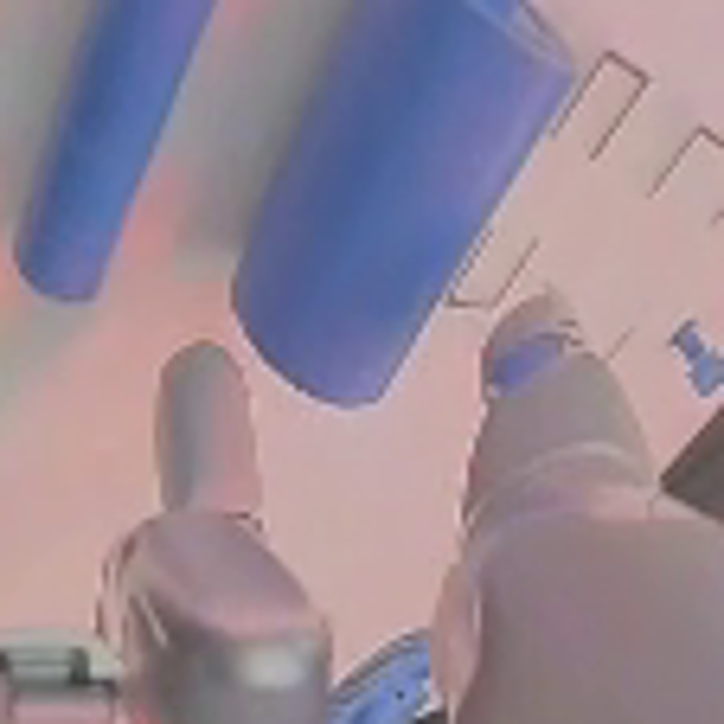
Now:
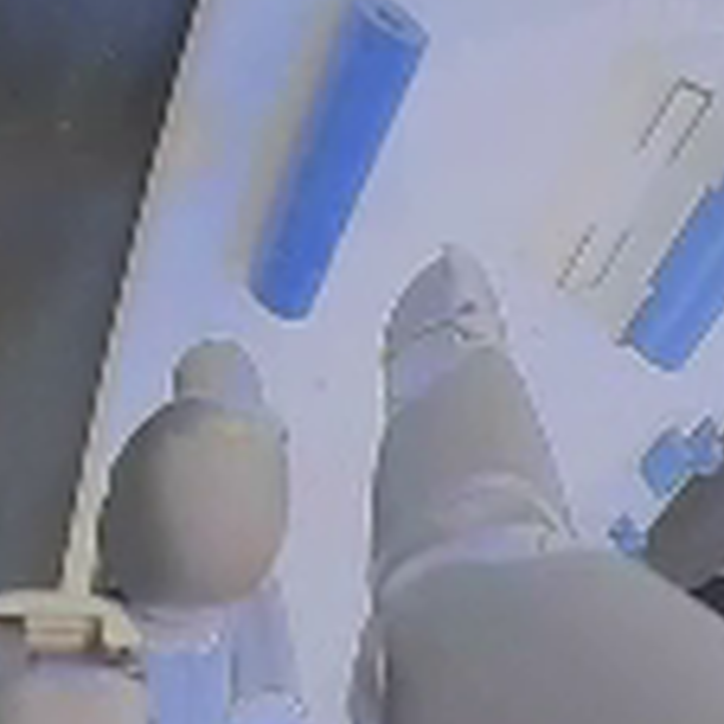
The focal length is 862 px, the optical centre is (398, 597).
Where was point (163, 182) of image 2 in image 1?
out of view
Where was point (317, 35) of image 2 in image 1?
out of view
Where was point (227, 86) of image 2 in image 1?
out of view
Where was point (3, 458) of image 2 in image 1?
out of view
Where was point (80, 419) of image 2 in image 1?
out of view
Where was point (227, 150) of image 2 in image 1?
out of view
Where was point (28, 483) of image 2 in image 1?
out of view
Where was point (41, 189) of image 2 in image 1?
out of view
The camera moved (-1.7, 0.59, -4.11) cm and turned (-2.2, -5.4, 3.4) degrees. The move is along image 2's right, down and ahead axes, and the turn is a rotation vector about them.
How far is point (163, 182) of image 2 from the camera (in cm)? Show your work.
Match in image 1: out of view, so can't triangulate
Depth by eye ~ 13.8 cm
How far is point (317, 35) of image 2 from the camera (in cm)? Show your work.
Match in image 1: out of view, so can't triangulate
Depth by eye ~ 13.3 cm
